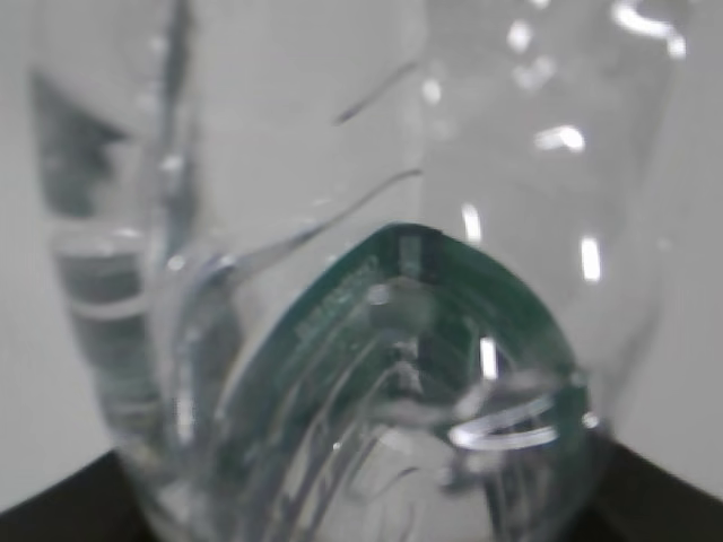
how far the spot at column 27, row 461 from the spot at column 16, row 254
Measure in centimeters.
14.2 centimeters.
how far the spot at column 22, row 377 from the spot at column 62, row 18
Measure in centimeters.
22.4 centimeters.
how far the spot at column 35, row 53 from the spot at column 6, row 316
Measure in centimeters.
15.8 centimeters.
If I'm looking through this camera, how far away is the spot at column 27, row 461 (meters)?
0.372 meters.
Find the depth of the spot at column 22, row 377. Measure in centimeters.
35.9 centimeters.
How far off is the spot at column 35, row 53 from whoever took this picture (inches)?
12.8 inches.
